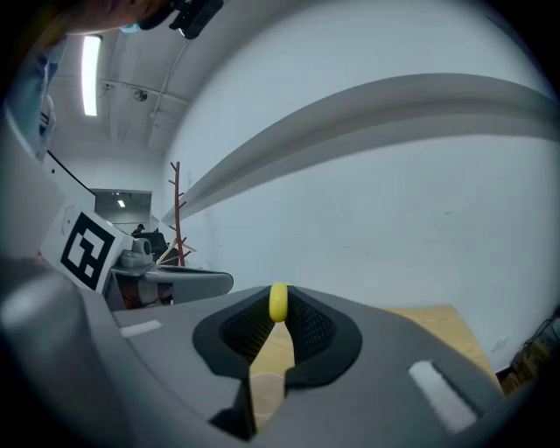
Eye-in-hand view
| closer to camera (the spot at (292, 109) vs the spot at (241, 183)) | The spot at (292, 109). |
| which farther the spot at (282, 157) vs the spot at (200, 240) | The spot at (200, 240). |
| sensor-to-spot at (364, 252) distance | 16.5 in. |
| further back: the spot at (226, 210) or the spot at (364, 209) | The spot at (226, 210). |
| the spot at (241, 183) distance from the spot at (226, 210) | 9.2 in. |
